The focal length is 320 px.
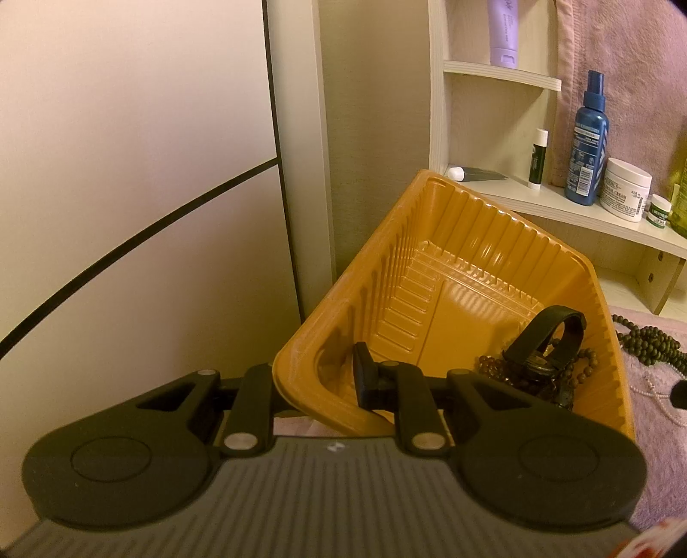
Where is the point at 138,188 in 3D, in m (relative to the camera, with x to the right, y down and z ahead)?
(-0.167, -0.076, 0.224)

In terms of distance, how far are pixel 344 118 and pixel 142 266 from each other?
0.976 ft

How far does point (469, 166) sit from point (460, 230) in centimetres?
12.2

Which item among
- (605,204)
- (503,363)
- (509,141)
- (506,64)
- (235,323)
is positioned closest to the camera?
(503,363)

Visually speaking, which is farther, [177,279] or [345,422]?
[177,279]

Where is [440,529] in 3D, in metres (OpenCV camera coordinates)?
(0.017, 0.040, 0.037)

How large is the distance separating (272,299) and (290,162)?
19.8 centimetres

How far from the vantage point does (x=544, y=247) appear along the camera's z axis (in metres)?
0.266

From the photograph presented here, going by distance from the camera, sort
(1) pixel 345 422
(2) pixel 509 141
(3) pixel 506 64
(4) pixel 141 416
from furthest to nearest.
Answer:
(2) pixel 509 141, (3) pixel 506 64, (1) pixel 345 422, (4) pixel 141 416

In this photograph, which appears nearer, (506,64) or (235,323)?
(506,64)

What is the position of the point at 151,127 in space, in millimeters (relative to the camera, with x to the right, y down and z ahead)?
(-158, -129, 217)

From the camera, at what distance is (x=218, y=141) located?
297 mm

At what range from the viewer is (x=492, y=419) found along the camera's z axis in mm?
63

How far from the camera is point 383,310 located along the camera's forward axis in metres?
0.203

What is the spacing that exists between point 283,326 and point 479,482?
18.64 inches

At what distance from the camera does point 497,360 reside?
201 mm

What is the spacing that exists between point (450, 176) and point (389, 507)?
12.33 inches

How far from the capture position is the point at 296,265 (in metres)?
0.495

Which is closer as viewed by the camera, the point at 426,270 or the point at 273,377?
the point at 273,377

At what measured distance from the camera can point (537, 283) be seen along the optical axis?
279mm

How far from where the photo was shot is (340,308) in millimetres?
118

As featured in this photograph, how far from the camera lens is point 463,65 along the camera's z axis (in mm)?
224

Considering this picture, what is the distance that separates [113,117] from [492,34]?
35.0 centimetres
